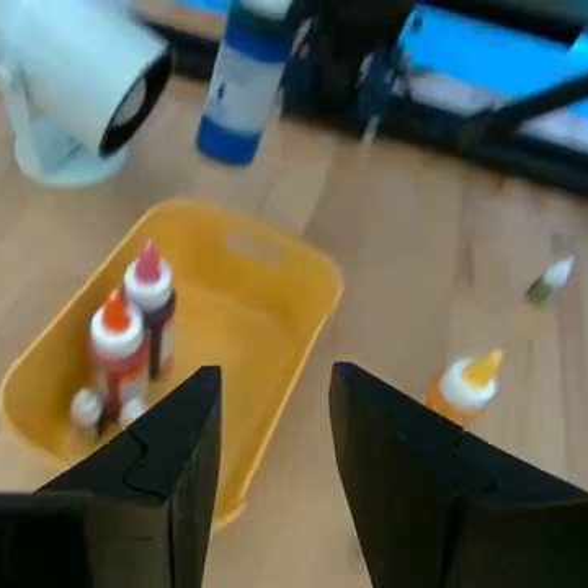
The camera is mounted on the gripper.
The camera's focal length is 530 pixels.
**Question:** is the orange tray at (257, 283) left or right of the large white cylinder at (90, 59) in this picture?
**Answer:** right

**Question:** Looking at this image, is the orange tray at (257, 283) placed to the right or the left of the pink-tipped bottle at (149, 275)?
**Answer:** right

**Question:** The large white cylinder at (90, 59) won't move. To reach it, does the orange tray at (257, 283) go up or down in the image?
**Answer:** up

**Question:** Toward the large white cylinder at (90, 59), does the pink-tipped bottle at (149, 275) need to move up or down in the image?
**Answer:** up

